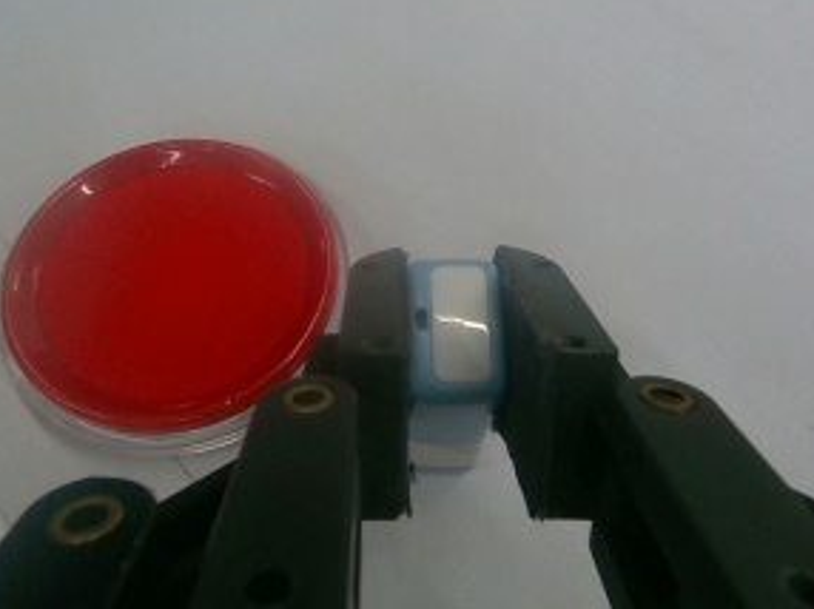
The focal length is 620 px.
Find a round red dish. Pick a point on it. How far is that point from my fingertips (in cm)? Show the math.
Where the fingertips would meet: pixel (442, 314), depth ~ 11.2 cm
Round red dish: pixel (172, 277), depth ~ 14.4 cm
Forward = object depth - fingertip depth = 14.4 - 11.2 = 3.2 cm
Right of the fingertips ~ -6.0 cm
Down from the fingertips ~ -0.6 cm
Total distance = sqrt(forward**2 + right**2 + down**2) = sqrt(3.2**2 + (-6.0)**2 + (-0.6)**2) = 6.8 cm
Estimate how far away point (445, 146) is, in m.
0.184
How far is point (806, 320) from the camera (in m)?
0.161
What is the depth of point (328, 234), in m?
0.147
